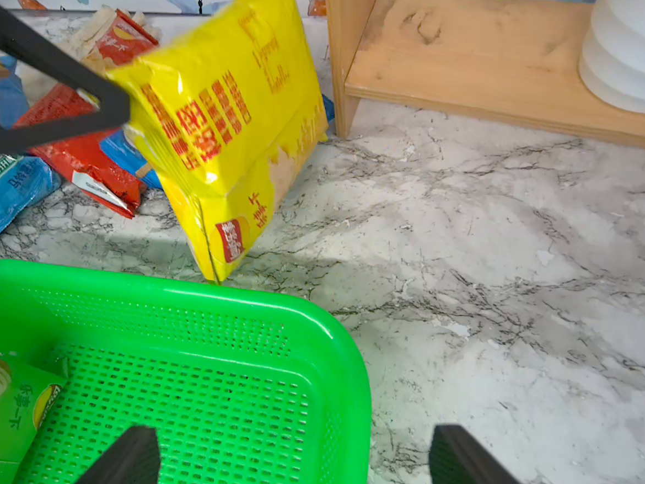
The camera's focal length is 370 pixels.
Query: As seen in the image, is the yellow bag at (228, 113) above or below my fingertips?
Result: The yellow bag at (228, 113) appears above the fingertips in the image.
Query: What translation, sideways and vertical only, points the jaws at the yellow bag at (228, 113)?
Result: Shift it 0.037 m left and 0.050 m up.
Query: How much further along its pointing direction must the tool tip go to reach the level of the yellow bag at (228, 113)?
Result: About 0.176 m, forward only.
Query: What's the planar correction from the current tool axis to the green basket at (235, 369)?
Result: Move the gripper 0.047 m left and 0.166 m down.
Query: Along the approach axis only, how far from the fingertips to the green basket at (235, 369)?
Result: 0.194 m from the fingertips.
